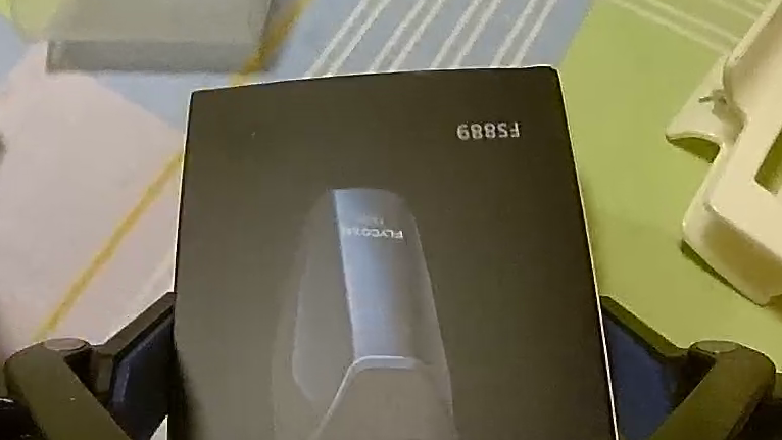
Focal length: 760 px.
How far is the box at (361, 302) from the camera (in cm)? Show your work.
True span ≈ 6.8 cm
Opposite edges: (176, 302), (596, 302)
Span in the image = 596 - 176 = 420 px
Depth = focal length · true span / span in the image = 760 · 6.8 / 420 = 12.3 cm
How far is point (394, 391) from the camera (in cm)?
10.8
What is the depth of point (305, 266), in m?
0.121
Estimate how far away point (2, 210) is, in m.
0.187
